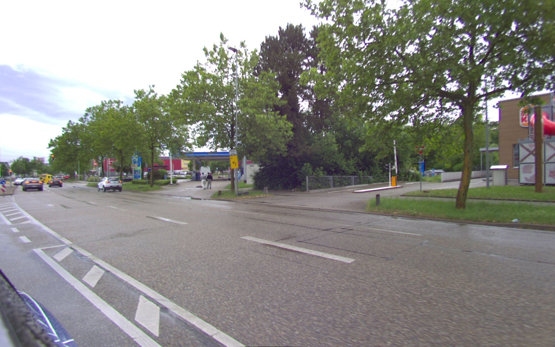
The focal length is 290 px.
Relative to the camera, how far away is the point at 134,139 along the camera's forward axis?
29.7 meters

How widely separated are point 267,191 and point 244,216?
992cm

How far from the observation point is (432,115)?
584 inches

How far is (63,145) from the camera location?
4717 cm

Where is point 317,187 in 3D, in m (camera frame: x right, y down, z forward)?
(3.64, 1.19, 23.88)

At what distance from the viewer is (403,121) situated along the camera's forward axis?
13993 mm

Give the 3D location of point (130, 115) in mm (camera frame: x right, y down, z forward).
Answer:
(-15862, -6184, 32094)

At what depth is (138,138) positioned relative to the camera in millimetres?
29215

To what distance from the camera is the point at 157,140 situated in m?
34.1

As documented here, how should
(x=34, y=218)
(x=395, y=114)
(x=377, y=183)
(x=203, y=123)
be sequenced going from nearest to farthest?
1. (x=34, y=218)
2. (x=395, y=114)
3. (x=203, y=123)
4. (x=377, y=183)

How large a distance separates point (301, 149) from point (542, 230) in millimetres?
16987

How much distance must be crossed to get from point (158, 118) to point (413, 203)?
2556cm

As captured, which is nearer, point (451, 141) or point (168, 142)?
point (451, 141)

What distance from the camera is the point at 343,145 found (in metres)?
26.9

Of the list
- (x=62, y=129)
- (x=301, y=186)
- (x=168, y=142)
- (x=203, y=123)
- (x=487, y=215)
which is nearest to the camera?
(x=487, y=215)

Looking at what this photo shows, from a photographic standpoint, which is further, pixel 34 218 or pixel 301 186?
pixel 301 186

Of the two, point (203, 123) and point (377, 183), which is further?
point (377, 183)

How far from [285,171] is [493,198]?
562 inches

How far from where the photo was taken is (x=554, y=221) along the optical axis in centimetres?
837

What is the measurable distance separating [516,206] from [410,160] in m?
20.7

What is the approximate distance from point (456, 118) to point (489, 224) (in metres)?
7.96

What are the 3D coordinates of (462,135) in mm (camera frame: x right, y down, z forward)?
(8765, -1652, 13380)

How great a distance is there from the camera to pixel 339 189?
24.8 meters
